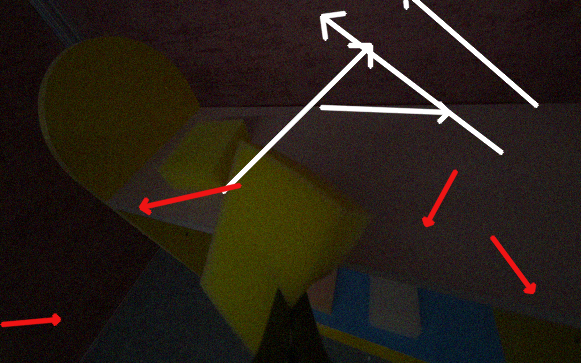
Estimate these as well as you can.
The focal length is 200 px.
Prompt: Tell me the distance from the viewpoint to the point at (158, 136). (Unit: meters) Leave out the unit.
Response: 0.298

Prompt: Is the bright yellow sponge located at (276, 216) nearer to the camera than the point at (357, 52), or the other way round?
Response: bright yellow sponge located at (276, 216)

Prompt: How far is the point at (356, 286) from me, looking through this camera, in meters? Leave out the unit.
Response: 0.372

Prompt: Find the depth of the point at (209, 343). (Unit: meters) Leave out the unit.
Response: 0.484

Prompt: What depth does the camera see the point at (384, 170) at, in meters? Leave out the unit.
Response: 0.194

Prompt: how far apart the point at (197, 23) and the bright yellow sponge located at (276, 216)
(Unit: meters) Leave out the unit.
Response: 0.421

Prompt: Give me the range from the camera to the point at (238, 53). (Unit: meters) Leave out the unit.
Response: 0.379

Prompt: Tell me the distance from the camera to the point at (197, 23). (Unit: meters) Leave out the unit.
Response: 0.366

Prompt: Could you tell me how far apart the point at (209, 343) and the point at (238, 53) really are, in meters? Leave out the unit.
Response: 0.602

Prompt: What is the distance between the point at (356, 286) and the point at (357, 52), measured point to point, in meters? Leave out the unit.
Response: 0.371

